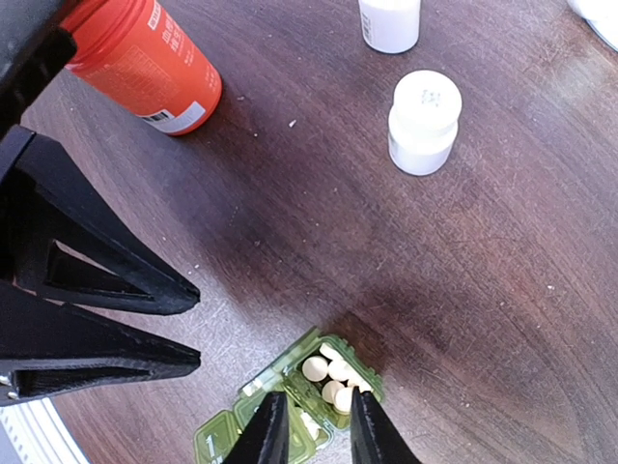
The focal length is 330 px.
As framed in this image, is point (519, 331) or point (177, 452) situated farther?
point (177, 452)

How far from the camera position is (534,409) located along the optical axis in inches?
4.86

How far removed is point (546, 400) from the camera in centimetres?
12.3

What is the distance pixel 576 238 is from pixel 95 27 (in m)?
0.241

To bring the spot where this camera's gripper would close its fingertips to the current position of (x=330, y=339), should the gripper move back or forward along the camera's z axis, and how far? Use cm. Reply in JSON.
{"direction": "forward", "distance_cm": 4.6}

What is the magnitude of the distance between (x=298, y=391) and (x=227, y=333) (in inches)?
2.03

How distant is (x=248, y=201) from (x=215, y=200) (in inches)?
0.79

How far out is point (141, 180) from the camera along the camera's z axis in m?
0.190

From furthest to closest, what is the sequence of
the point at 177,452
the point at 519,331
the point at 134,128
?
the point at 134,128 → the point at 177,452 → the point at 519,331

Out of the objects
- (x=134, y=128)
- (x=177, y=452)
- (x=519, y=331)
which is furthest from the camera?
(x=134, y=128)

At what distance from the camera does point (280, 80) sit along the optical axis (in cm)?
18.0

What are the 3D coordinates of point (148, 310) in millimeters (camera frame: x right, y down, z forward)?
(-64, 31, 113)

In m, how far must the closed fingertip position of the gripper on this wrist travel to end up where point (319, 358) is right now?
0.049

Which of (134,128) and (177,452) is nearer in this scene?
(177,452)

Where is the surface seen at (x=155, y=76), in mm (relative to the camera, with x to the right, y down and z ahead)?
(-76, -74, 134)

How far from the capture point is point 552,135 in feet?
0.466

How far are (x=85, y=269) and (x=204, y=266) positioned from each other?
71 mm

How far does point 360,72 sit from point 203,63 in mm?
89

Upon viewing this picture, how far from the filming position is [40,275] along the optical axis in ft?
0.300

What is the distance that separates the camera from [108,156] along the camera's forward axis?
0.659 ft

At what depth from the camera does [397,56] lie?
0.167 m

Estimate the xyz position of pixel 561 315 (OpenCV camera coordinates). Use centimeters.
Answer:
(12.5, 4.3, 12.9)

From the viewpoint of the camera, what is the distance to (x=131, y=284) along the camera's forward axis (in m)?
0.109

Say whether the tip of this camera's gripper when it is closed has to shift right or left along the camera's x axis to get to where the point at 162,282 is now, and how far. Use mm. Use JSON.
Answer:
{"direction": "left", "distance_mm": 53}

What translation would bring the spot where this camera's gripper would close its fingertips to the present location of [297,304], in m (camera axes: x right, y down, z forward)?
(-0.009, -0.018, 0.066)

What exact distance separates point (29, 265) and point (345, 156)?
150mm

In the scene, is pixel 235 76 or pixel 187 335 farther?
pixel 235 76
